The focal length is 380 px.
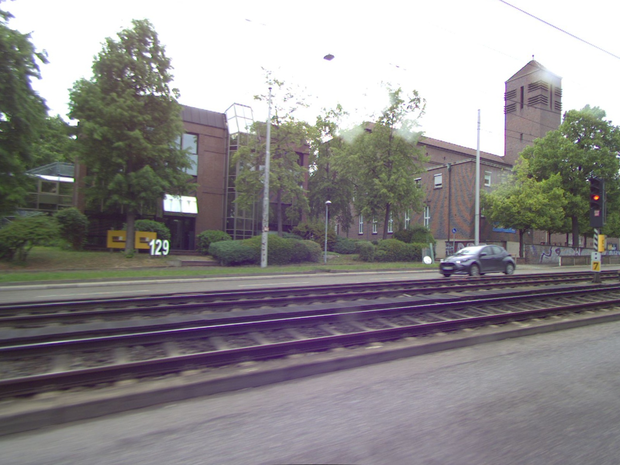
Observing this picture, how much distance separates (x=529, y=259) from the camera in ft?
103

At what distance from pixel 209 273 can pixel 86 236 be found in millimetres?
17689

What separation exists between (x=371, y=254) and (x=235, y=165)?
1244 cm

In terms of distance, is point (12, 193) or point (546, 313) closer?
point (546, 313)

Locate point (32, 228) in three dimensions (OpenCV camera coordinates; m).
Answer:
(-12.90, -0.20, 18.10)

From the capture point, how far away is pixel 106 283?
15.1 meters

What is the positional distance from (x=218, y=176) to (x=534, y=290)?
2545cm

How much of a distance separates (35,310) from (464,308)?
30.0 ft

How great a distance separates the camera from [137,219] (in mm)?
25773

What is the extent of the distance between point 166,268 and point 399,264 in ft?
42.9

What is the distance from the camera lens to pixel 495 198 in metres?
32.8

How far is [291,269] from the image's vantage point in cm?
1956

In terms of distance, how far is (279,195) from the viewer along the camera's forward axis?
28.4 metres

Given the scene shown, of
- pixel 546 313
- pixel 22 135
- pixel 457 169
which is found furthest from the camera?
pixel 457 169

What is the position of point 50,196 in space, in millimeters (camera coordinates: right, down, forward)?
(-20885, -2802, 31302)

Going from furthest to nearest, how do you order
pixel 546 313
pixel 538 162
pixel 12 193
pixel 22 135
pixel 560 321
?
pixel 538 162, pixel 22 135, pixel 12 193, pixel 546 313, pixel 560 321

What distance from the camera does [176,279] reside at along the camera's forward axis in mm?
15949

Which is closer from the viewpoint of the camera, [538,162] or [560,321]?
[560,321]

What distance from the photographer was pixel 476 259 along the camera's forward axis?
686 inches

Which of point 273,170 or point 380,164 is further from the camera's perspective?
point 380,164

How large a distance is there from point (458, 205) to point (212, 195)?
24.1 m

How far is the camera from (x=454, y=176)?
38.9m

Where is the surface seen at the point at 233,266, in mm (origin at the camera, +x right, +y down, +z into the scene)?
(-3845, 1655, 19257)
